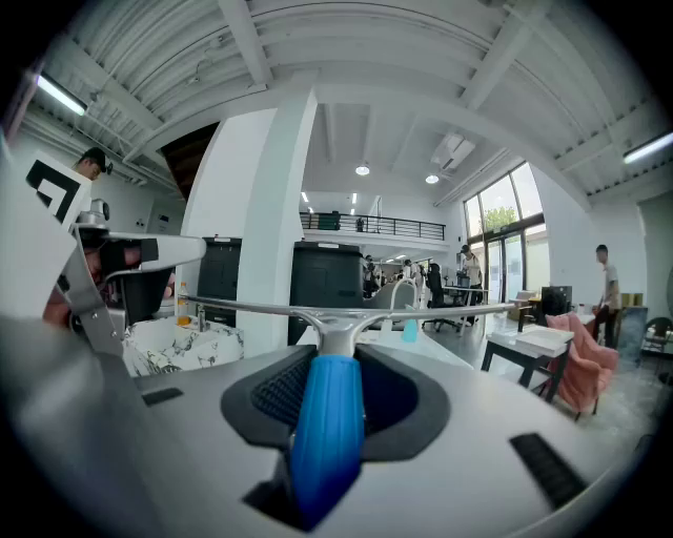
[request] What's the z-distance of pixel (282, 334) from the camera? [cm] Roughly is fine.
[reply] Approx. 84 centimetres.
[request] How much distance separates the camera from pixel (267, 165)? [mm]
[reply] Approx. 752 millimetres.
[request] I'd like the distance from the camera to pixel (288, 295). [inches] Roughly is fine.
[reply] Approx. 36 inches.
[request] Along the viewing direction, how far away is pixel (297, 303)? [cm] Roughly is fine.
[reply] Approx. 100 centimetres.
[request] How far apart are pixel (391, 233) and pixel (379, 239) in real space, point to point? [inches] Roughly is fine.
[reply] Approx. 22 inches.
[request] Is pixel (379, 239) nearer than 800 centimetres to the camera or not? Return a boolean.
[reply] True
